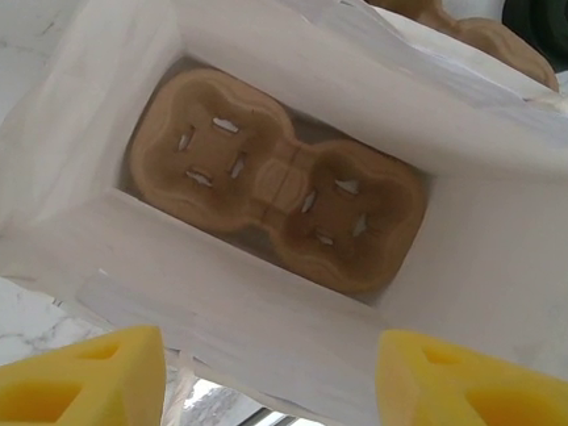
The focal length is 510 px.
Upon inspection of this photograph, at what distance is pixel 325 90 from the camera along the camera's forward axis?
0.287 meters

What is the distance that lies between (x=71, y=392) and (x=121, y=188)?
30.2 centimetres

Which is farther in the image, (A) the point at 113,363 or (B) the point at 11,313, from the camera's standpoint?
(B) the point at 11,313

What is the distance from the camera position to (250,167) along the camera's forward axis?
38.4 centimetres

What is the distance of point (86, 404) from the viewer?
65 millimetres

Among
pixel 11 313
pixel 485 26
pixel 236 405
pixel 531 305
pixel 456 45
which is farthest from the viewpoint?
pixel 236 405

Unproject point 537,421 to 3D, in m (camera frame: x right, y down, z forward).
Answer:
(0.033, 0.028, 0.069)

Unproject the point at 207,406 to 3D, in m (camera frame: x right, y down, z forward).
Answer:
(-0.063, 0.159, 0.423)

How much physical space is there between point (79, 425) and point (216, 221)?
0.305m

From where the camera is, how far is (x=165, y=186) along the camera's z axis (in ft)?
1.178

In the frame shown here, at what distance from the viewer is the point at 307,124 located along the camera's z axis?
0.377 metres

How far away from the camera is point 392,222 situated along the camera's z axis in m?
0.389

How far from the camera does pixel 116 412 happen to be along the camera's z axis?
0.226 ft

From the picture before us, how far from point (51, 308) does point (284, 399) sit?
0.962 feet

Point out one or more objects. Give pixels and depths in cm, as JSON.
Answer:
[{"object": "cardboard carrier", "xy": [276, 178], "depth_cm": 37.3}]

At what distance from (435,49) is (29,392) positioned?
148mm

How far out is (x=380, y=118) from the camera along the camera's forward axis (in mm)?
290

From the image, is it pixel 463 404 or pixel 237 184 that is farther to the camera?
pixel 237 184
